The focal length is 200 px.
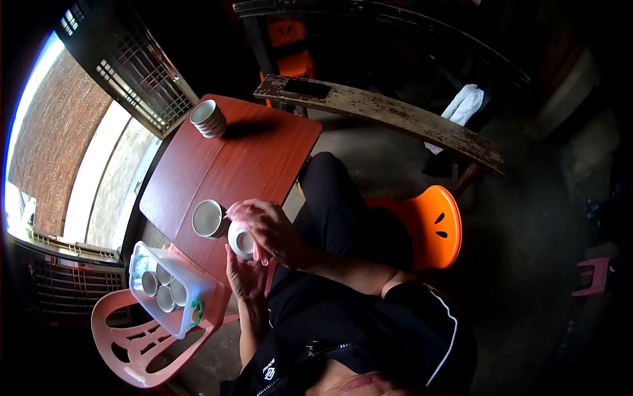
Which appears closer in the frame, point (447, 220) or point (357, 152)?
point (447, 220)

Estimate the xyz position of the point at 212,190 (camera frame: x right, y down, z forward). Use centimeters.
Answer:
(-33.9, -2.0, 60.2)

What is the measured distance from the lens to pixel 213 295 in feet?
1.93

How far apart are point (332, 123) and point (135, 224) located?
5.652 ft

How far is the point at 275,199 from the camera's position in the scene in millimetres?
581

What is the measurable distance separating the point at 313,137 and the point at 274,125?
140mm

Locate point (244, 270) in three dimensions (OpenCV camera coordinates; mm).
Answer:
(-137, 140, 351)

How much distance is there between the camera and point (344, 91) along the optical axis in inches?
27.72

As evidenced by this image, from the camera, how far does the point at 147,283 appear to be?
0.51 m

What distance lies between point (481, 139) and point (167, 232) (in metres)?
1.27

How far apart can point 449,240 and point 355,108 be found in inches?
21.93

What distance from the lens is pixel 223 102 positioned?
69.0 centimetres

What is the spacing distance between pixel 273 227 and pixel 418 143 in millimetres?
1157

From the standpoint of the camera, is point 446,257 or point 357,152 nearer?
point 446,257

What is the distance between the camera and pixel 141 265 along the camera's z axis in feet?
1.72

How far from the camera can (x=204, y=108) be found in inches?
21.36

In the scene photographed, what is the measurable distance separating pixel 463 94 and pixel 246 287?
2.962ft

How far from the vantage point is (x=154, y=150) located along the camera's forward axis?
3.989 feet

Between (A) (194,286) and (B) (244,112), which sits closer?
(A) (194,286)

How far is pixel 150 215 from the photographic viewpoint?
59.5 cm

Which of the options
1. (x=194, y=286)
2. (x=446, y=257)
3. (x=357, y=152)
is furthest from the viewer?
(x=357, y=152)

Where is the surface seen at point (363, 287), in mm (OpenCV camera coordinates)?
(97, 186, 380)

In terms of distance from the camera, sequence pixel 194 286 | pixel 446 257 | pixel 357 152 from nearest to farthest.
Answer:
pixel 194 286
pixel 446 257
pixel 357 152
